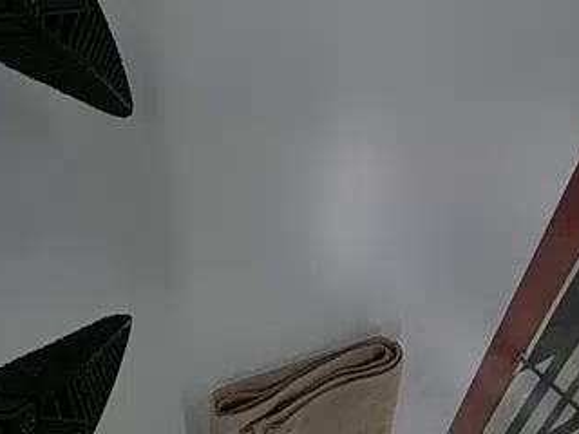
Q: Distance from the towel at (348, 402) to the point at (44, 239)? Answer in millimeters. Number only.
A: 351
Q: From the camera, how far is the towel at (348, 402)? Answer in millimeters. Number only.
A: 433
Q: Distance, the point at (292, 172) to the point at (348, 284)? Answer in millimeters. Number only.
A: 144
